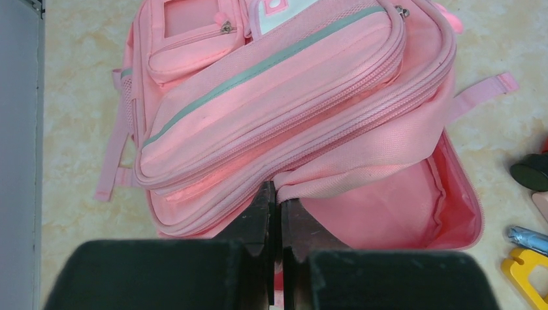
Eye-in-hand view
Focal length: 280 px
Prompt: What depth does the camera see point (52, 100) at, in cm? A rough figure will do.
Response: ~44cm.

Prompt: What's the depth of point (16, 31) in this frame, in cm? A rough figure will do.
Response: ~49cm.

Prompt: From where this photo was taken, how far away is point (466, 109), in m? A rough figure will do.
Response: ~0.36m.

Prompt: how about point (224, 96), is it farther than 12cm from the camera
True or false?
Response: True.

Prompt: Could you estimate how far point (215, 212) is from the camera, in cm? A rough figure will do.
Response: ~15cm.

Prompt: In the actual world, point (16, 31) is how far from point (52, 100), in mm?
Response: ~162mm.

